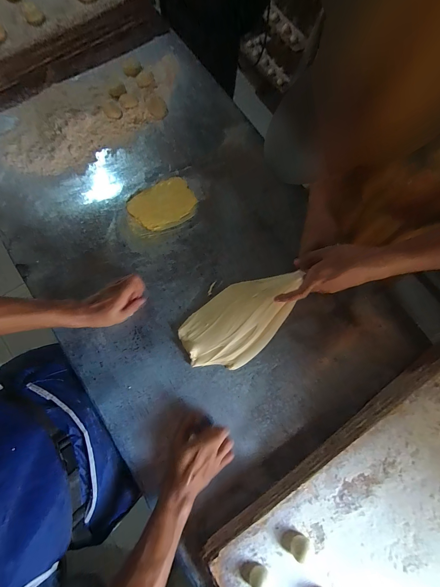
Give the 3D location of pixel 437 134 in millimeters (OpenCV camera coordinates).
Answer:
(340, -245, 460)

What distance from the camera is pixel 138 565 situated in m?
0.29

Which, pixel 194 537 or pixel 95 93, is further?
pixel 95 93

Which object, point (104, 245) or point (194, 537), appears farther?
point (104, 245)

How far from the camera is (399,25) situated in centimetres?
46.9

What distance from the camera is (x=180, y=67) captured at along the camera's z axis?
71.7 centimetres

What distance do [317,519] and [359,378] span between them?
0.26 meters

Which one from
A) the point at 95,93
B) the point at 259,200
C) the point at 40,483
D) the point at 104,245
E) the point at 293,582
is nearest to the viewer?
the point at 40,483

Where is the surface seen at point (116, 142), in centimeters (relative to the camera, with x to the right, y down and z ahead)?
(-25.3, -35.5, 62.0)

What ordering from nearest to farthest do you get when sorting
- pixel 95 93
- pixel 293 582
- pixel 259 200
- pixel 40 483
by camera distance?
pixel 40 483, pixel 293 582, pixel 259 200, pixel 95 93

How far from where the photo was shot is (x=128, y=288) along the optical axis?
44.4 cm

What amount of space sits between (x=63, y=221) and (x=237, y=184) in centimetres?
39.6

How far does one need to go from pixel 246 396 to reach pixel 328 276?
26.6cm

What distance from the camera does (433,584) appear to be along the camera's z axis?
36.6 cm

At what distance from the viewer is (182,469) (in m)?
0.38

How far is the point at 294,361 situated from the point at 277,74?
1.90m

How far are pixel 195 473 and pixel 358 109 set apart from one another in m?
0.72

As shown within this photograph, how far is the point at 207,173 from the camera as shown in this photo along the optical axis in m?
0.61

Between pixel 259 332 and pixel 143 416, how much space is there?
27.3 cm

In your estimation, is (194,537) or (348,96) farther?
(348,96)

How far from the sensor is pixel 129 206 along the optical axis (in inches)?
21.74

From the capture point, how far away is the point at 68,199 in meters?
0.56

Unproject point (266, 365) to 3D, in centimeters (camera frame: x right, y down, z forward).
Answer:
(8.8, 14.7, 49.5)
